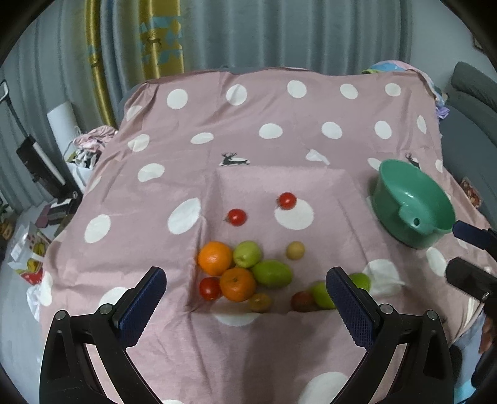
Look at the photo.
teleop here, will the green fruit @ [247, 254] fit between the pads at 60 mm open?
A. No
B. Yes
B
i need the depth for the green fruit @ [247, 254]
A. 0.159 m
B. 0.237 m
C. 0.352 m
B
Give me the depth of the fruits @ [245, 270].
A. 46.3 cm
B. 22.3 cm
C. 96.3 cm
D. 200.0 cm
B
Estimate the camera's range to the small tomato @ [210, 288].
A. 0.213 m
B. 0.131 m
A
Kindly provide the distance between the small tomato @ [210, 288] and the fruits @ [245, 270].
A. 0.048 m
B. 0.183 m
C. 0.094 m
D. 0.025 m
A
